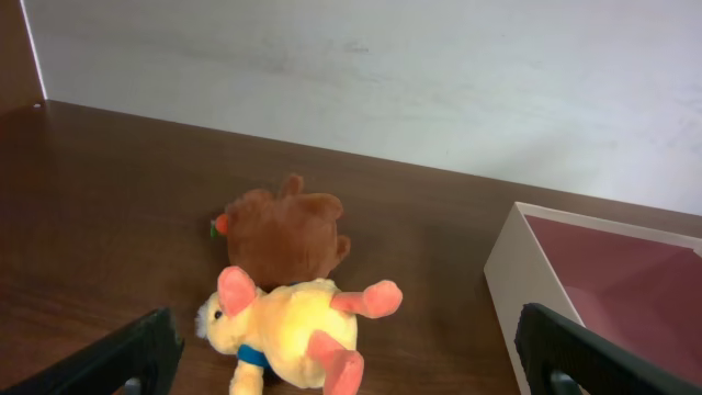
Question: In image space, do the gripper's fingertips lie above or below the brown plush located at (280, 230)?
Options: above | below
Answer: below

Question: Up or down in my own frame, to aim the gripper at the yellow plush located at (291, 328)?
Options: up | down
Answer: down

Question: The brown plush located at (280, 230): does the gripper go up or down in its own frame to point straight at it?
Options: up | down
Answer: down

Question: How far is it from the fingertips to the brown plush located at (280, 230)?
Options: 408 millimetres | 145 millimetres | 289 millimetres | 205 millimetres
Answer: 205 millimetres

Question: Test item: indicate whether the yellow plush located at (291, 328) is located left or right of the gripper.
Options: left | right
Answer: left

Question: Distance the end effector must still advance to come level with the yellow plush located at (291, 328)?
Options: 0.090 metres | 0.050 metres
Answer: 0.090 metres

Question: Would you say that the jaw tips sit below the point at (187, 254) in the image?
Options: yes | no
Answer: yes

